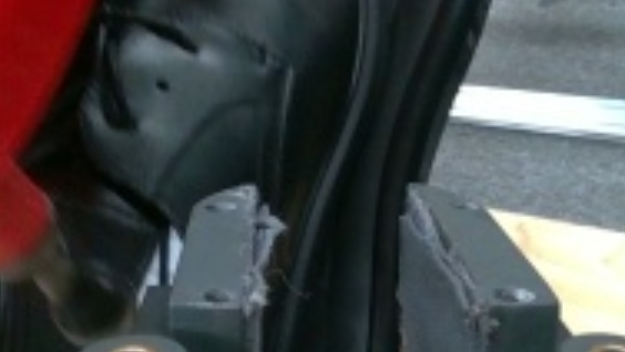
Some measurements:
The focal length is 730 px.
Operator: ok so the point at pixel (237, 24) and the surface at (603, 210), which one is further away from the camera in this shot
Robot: The surface at (603, 210) is further.
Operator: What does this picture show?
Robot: A close-up of two grey gripper jaws with frayed inner edges around a shiny black object, with something bright red on the left and a grey surface with a white stripe behind.
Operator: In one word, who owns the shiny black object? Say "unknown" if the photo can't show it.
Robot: Unknown
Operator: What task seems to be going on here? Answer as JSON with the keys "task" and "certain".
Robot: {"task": "gripping or reaching for a shiny black object", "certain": false}
